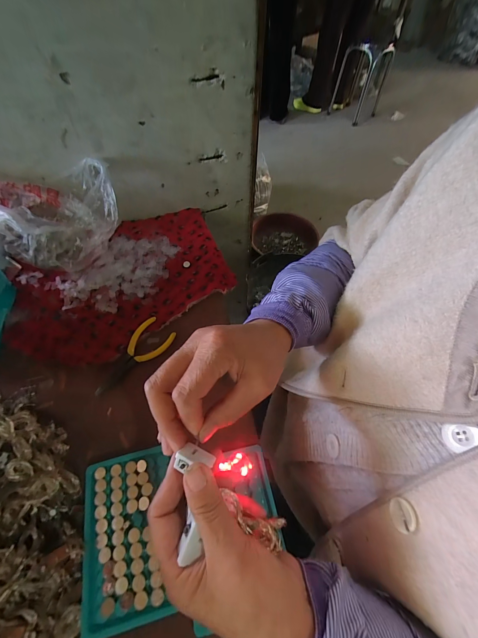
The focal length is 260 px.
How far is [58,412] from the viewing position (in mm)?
333

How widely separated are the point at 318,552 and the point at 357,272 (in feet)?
1.025

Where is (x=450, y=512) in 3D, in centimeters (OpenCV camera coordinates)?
(14.0, 12.8, 17.5)

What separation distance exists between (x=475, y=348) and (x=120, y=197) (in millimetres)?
523

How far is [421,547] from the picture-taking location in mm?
187

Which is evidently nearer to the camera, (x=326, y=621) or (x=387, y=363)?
(x=326, y=621)

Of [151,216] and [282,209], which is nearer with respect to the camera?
[151,216]

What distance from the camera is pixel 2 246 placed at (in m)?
0.429

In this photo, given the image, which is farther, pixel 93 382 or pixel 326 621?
pixel 93 382

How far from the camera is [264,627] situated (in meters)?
0.156

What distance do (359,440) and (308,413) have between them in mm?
85

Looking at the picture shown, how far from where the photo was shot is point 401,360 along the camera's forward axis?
214mm

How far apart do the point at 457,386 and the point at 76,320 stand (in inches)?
17.46

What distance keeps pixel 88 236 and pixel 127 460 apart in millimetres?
347

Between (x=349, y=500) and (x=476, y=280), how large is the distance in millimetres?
241

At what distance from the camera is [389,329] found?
22.5 cm

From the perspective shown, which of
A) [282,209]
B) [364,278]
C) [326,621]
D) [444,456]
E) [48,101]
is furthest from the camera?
[282,209]

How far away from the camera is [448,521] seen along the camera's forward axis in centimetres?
17.6

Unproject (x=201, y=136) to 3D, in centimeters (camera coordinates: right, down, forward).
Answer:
(-6.0, -29.3, 42.4)

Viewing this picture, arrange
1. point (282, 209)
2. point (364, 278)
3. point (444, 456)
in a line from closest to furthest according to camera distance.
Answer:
1. point (444, 456)
2. point (364, 278)
3. point (282, 209)

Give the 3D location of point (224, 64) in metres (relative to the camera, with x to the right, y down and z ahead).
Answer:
(-0.020, -0.342, 0.356)

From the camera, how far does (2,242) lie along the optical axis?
0.432 m

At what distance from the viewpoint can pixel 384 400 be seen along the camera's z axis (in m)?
0.225
